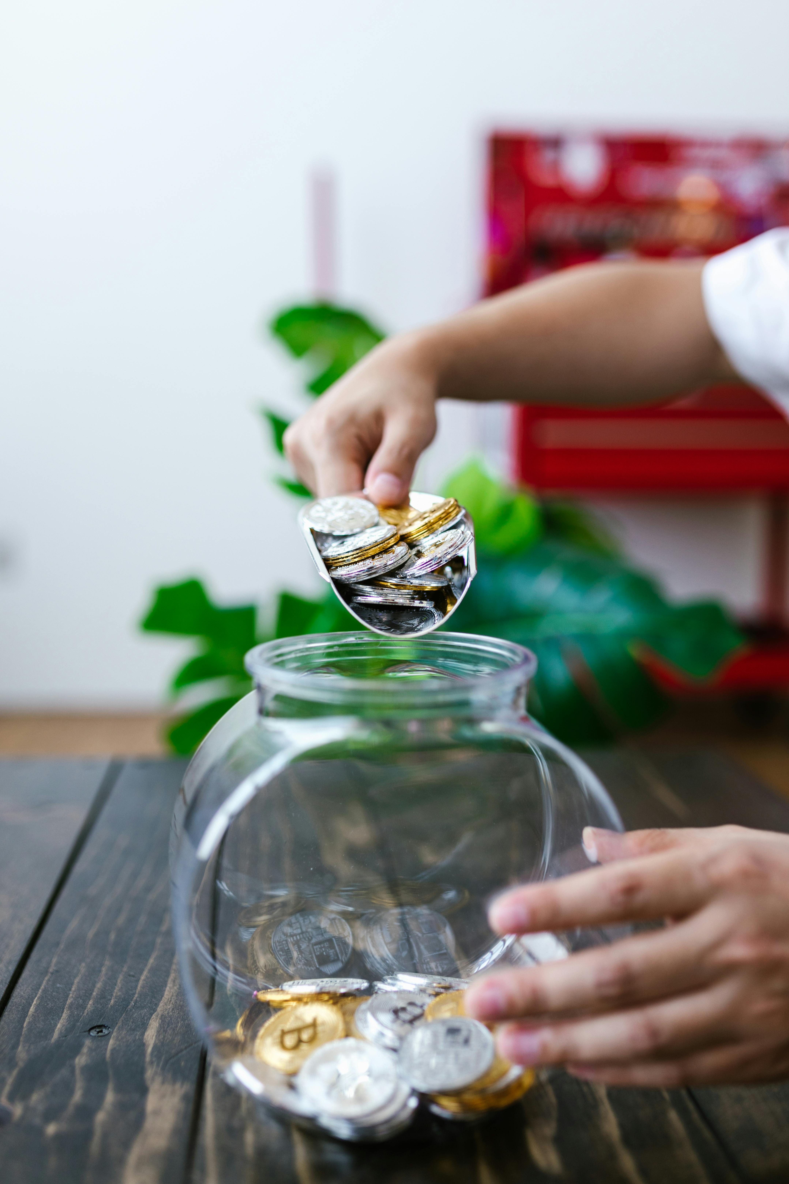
Query: Across, is the round glass bowl at <367, 821> bigger than 0.1 m?
Result: yes
Query: Can you estimate how long the gold coin at <486, 1096> is in meters? Leave out the unit.
Result: 0.036
Query: Which lies at a shorter distance from the camera: the round glass bowl at <367, 821> or the gold coin at <486, 1096>?
Result: gold coin
